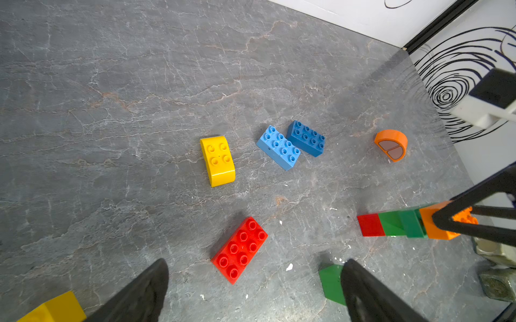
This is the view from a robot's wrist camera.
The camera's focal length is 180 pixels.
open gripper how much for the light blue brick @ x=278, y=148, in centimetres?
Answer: The width across the light blue brick @ x=278, y=148 works out to 3.6 cm.
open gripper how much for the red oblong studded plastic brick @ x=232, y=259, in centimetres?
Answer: The width across the red oblong studded plastic brick @ x=232, y=259 works out to 3.3 cm.
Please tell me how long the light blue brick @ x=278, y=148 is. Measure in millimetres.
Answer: From one end to the other, the light blue brick @ x=278, y=148 is roughly 64 mm.
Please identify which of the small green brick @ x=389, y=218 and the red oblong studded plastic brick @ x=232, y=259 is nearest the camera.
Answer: When the small green brick @ x=389, y=218 and the red oblong studded plastic brick @ x=232, y=259 are compared by distance to the camera, the closer is the red oblong studded plastic brick.
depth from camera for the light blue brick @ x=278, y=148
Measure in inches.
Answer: From the lens, the light blue brick @ x=278, y=148 is about 10.7 in away.
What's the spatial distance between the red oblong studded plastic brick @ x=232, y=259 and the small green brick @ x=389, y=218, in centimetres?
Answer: The estimated distance from the small green brick @ x=389, y=218 to the red oblong studded plastic brick @ x=232, y=259 is 22.8 cm.
